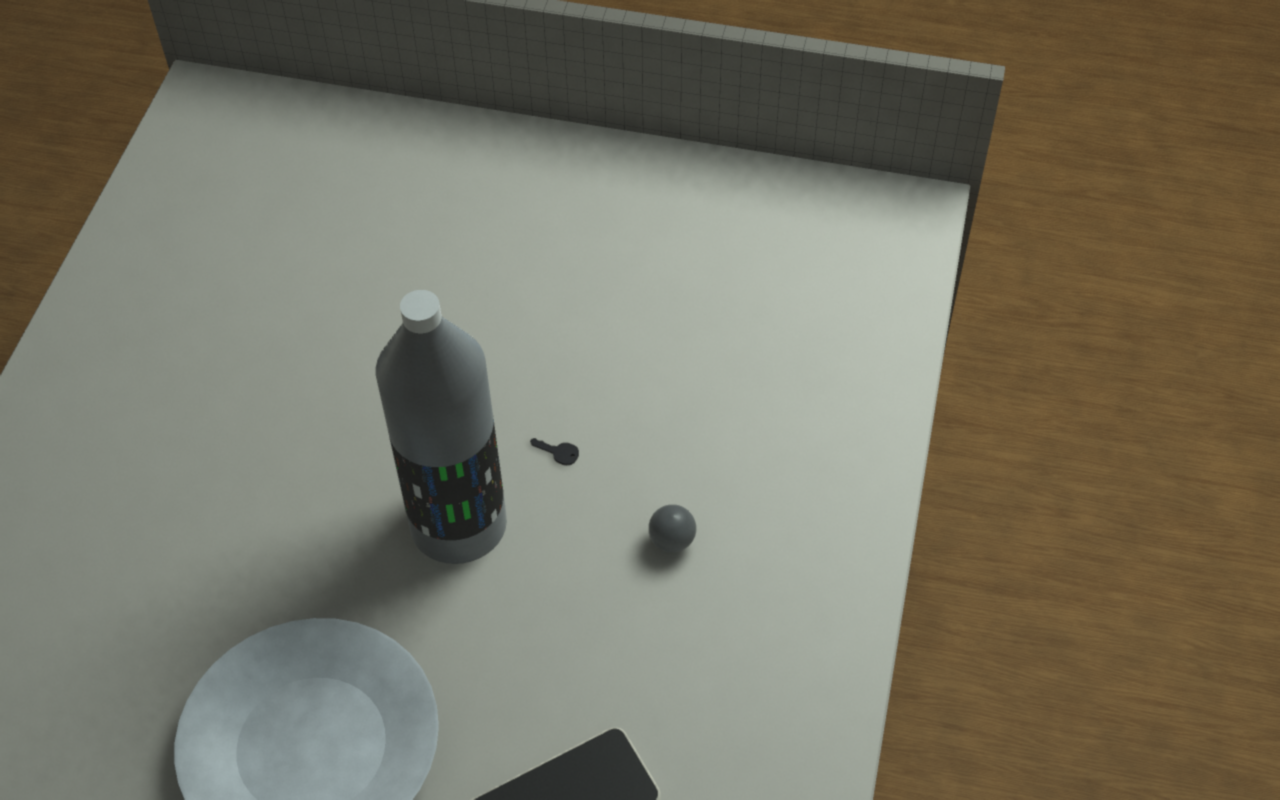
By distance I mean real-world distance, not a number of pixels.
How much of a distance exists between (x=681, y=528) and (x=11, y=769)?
59.4 cm

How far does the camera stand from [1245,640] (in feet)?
7.215

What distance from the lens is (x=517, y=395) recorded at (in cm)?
165.5

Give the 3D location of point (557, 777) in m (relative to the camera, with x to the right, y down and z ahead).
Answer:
(-0.067, 0.308, 1.418)

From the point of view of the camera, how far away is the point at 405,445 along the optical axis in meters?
1.408

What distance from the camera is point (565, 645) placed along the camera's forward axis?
4.913 feet

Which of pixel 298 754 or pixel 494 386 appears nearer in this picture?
pixel 298 754

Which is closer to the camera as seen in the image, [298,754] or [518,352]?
[298,754]

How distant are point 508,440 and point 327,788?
14.62 inches

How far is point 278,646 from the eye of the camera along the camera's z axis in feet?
4.856

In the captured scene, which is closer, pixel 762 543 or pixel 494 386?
pixel 762 543

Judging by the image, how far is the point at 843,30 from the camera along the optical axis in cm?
286.8

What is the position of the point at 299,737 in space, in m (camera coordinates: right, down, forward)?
(-0.283, 0.281, 1.445)

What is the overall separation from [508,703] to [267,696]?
0.204m

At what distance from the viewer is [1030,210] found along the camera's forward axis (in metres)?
2.630

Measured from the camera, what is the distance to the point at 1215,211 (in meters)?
2.625

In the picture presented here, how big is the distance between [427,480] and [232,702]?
25.1 centimetres
